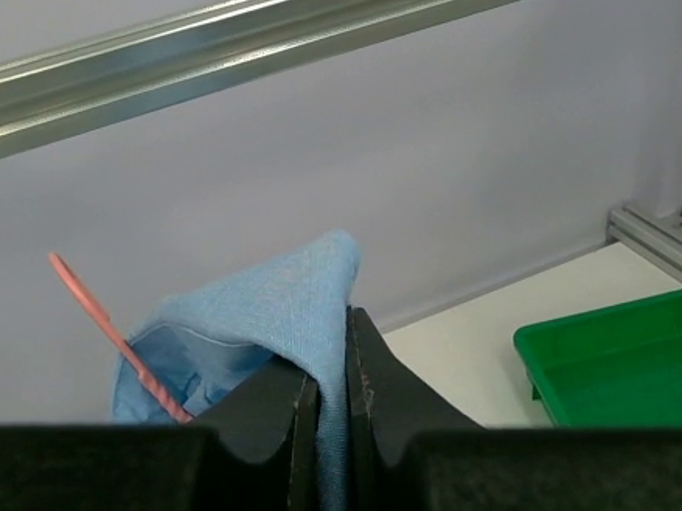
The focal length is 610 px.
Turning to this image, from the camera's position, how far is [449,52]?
2.079ft

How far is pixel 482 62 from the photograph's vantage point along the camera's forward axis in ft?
2.149

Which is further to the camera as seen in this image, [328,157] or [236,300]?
[328,157]

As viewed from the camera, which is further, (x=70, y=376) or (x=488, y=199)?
(x=488, y=199)

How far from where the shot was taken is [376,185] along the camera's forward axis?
695 millimetres

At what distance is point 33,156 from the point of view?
1.793 feet

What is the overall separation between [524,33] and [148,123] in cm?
40.8

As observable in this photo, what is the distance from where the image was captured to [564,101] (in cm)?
72.3

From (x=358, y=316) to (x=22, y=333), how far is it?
61.3cm

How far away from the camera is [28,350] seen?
65.6 centimetres

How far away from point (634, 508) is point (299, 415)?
56mm

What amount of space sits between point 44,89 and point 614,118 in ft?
2.330

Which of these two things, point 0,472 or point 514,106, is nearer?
point 0,472

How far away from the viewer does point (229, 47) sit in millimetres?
258

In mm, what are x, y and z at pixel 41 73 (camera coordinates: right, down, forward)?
(-118, -72, 238)

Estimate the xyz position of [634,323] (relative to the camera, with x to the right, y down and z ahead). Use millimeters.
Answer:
(334, 78, 684)

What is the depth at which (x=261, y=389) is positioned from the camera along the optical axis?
0.093m
